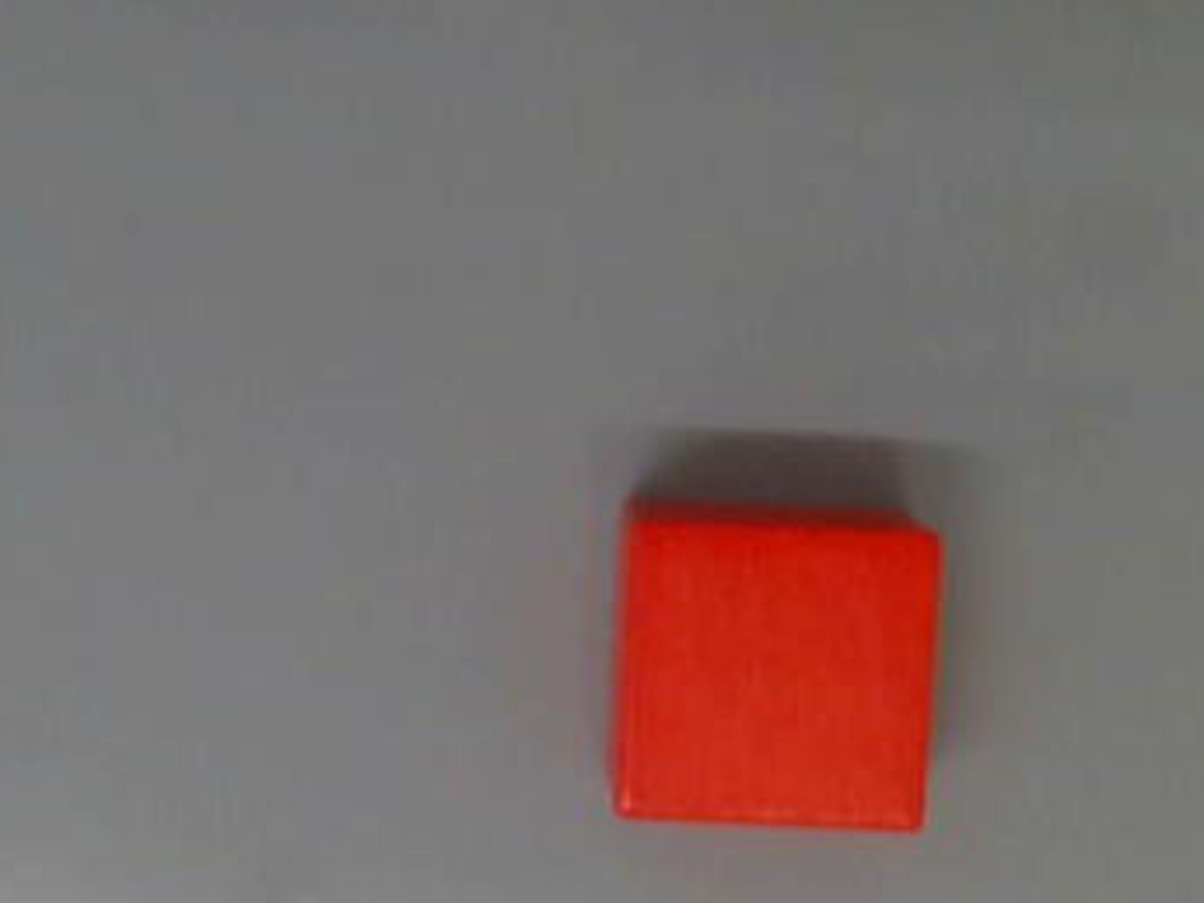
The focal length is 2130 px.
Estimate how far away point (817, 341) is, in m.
0.32
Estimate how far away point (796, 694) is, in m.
0.30
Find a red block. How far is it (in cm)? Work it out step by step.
Position in the image: (778, 638)
Opposite edges: (621, 659), (932, 676)
Size in pixels = sqrt((932 - 621)^2 + (676 - 659)^2) = 311 px
True size ≈ 4.4 cm
Depth = focal length * true size / size in pixels = 2130 * 4.4 / 311 = 30.1 cm
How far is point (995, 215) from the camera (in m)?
0.32
